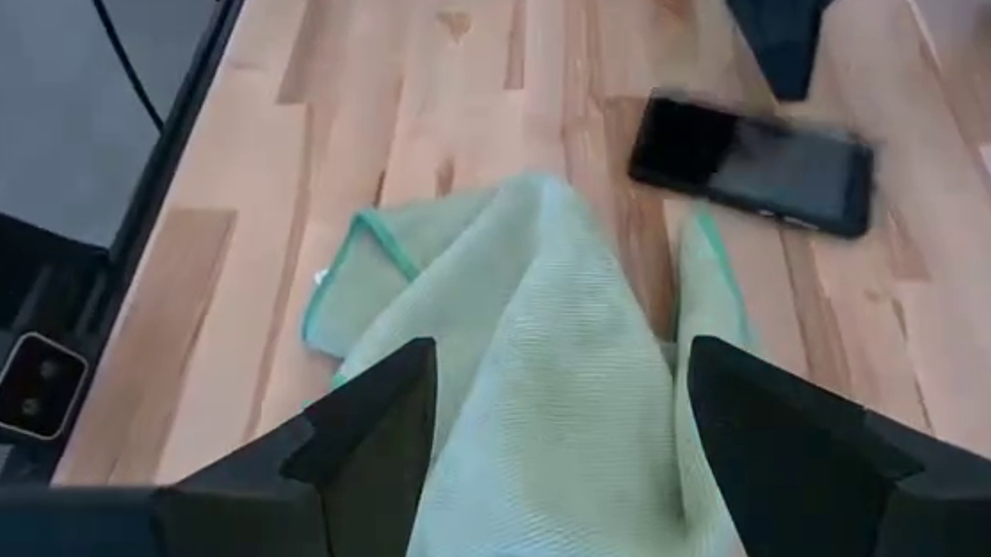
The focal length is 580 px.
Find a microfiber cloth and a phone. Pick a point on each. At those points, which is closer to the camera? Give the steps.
Microfiber cloth: at (572, 499), depth ≈ 22.0 cm
Phone: at (785, 169), depth ≈ 37.0 cm
Comparison: 22.0 < 37.0
Closer: microfiber cloth
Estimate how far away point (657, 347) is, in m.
0.265
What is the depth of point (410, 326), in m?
0.284
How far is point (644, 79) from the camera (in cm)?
41.9
